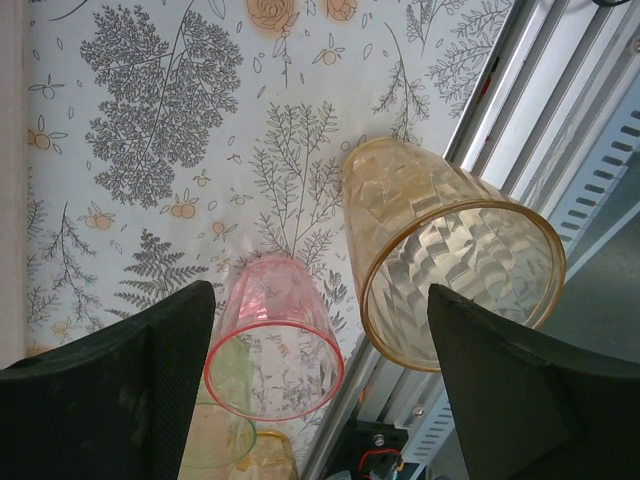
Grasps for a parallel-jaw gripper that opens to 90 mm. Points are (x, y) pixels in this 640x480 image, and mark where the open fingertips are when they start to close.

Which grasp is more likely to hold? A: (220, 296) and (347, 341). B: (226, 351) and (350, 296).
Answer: A

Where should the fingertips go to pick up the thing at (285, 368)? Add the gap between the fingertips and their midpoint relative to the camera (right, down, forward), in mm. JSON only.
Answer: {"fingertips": [[208, 326], [344, 343]], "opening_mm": 90, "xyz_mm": [-24, 61, 255]}

